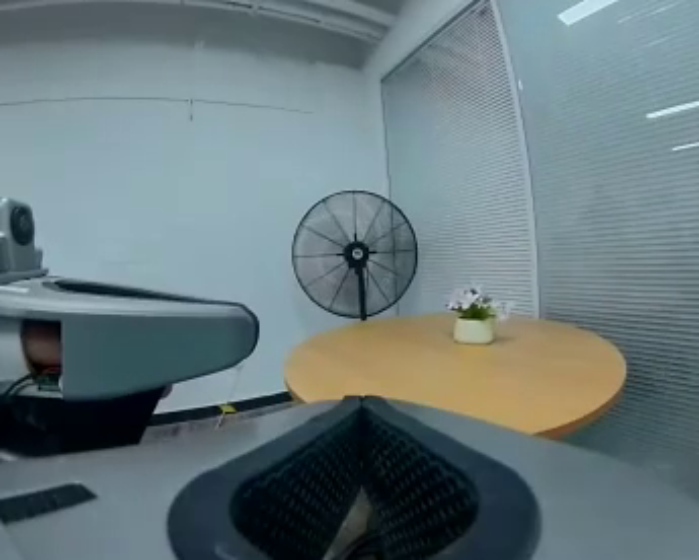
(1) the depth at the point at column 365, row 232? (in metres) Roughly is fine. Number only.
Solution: 1.9
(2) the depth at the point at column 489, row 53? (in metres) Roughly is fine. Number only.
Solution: 1.2
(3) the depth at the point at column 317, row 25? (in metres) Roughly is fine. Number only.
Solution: 1.8
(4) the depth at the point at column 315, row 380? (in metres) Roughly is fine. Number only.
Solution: 0.7
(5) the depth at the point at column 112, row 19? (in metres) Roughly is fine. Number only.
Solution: 1.4
